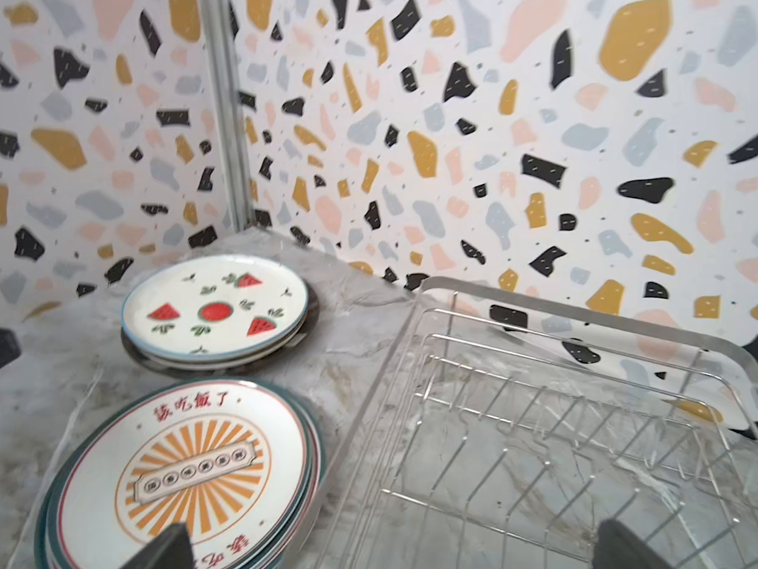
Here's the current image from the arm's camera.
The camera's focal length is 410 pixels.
Need to know: does aligning with the inner sunburst plate at pixel (182, 425) require a leftward move of the jaws? yes
right shift needed to reach the dish rack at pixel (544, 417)? yes
Advance the TCP 0.22 m along its approach direction: would it remain short of the dish rack? yes
